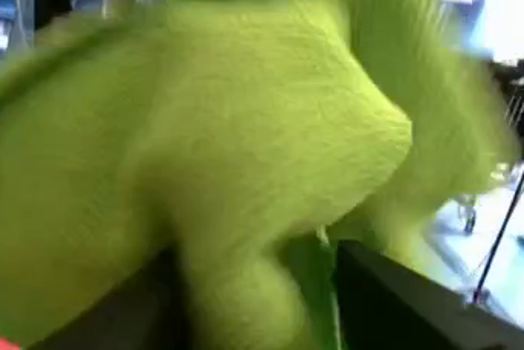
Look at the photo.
In the wrist camera image, the vertical offset of the green towel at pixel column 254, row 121 from the gripper's pointing line is 3.2 cm up.
Lining my fingers up with the green towel takes a sideways move of 0.5 cm to the left.
